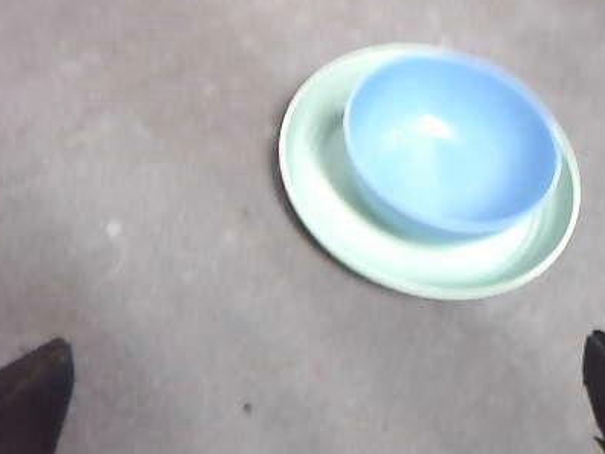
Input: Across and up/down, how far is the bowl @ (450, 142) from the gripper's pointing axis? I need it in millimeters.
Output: 83 mm to the right, then 70 mm down
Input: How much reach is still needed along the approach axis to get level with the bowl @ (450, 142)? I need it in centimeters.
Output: 36.6 cm
